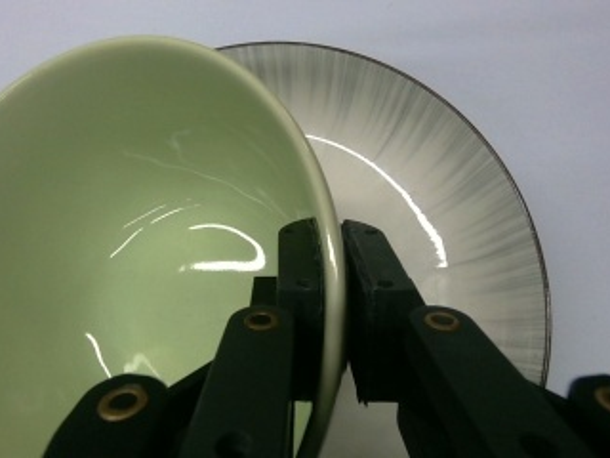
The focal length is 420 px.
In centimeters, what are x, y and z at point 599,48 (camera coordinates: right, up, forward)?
(11.5, 7.0, 16.4)

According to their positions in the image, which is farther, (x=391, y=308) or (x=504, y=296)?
(x=504, y=296)

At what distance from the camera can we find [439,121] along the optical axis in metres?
0.139

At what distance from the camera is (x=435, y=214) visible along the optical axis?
0.144 metres

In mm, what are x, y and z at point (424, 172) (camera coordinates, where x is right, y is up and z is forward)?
(41, 20, 146)

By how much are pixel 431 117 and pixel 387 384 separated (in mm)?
97

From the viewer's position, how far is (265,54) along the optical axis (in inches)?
5.87

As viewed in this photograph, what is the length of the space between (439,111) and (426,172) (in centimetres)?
2.1

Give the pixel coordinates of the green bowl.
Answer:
[109,237]

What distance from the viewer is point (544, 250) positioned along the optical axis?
0.143m

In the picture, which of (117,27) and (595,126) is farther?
(117,27)

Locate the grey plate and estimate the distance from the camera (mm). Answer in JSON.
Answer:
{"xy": [462, 208], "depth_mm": 139}

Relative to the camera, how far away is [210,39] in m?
0.197

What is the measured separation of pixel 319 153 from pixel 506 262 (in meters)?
0.076

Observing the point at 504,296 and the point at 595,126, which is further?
the point at 595,126

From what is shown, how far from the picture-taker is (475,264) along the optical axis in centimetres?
13.5

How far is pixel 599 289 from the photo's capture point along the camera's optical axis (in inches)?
5.34

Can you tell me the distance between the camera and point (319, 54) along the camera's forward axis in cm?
14.6

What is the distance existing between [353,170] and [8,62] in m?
0.198
